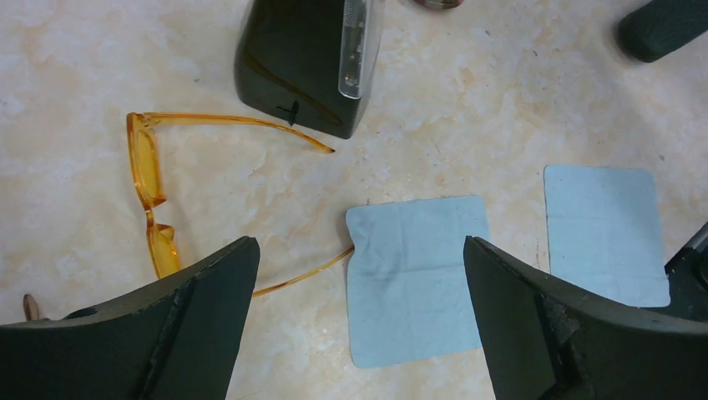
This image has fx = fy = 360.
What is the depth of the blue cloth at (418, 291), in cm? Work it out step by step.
Real span ~ 13.5 cm
Edge pixels: (412, 201), (424, 358)
Apparent span = sqrt((424 - 412)**2 + (358 - 201)**2) = 157 px
Depth = focal length * real span / apparent span = 360 * 13.5 / 157 = 31.0 cm
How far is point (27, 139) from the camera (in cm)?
26.9
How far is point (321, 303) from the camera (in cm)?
29.4
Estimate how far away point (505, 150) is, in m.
0.352
